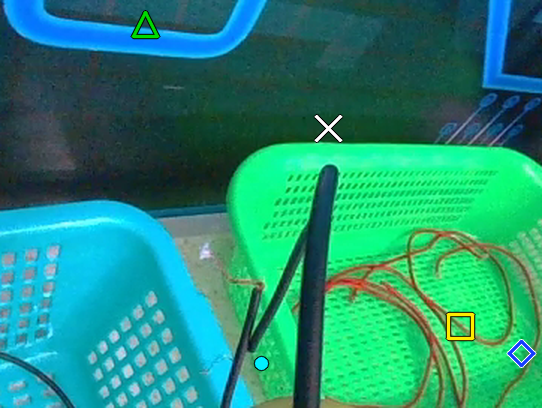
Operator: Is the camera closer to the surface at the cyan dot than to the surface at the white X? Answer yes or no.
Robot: yes
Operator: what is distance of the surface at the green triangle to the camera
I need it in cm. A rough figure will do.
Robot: Maybe 31 centimeters.
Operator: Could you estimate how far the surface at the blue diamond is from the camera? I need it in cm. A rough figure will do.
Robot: About 53 centimeters from the camera.
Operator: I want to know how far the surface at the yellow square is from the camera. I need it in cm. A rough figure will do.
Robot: Close to 50 centimeters.
